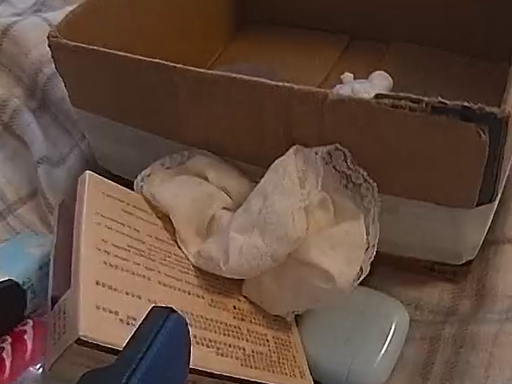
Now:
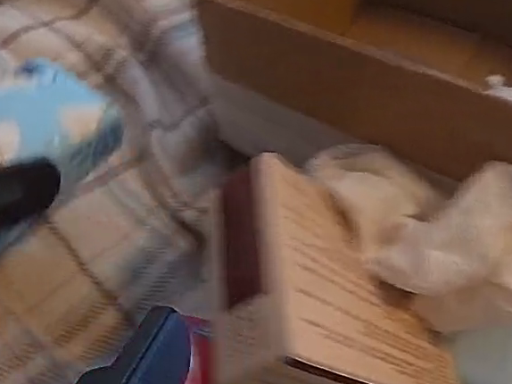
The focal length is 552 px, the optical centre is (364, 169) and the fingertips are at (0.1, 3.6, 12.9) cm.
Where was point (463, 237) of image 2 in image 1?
[263, 221]
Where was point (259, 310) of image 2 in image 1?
[65, 304]
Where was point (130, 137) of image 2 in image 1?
[25, 176]
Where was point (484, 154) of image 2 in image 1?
[292, 141]
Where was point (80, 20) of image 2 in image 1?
out of view
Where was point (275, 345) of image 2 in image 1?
[71, 331]
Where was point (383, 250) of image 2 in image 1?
[203, 244]
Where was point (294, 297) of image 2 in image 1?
[95, 291]
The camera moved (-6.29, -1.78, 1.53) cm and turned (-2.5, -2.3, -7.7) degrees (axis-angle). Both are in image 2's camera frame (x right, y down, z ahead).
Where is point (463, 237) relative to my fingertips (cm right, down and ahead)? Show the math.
In image 1: (263, 221)
Lens distortion: small
With the camera's turn undone = (263, 221) rotated by (2.5, 2.3, 7.7) degrees = (282, 184)
Parallax in x = 282 - 463 = -181 px
Pixels from centre = 282 - 364 = -82 px
Depth = (focal length * move right - pixels from centre * move ahead) / parallax = (552 * (-6.29) - (-82) * 1.53) / (-181) = (-3472.08 - (-125.46)) / (-181) = -3346.62 / (-181) = 18.5 cm
Right of the camera = (x - centre x) * depth / focal length = (463 - 364) * 18.5 / 552 = 3.3 cm
Down from the camera = (y - centre y) * depth / focal length = (237 - 169) * 18.5 / 552 = 2.3 cm
Offset = (right, down, depth) - fingertips = (3.3, 2.3, 18.5) - (0.1, 3.6, 12.9) = (3.2, -1.3, 5.6) cm
If I closed now, would that point be between the fingertips? no
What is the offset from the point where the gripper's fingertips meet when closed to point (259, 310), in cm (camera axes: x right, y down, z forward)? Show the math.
In image 1: (65, 304)
Lens distortion: too large to triangulate
Estimated depth: about 14.6 cm
Right of the camera: about -2.9 cm
Down from the camera: about 3.9 cm
Offset = (right, down, depth) - fingertips = (-2.9, 3.9, 14.6) - (0.1, 3.6, 12.9) = (-3.0, 0.3, 1.7) cm
If I closed now, would that point be between the fingertips? no
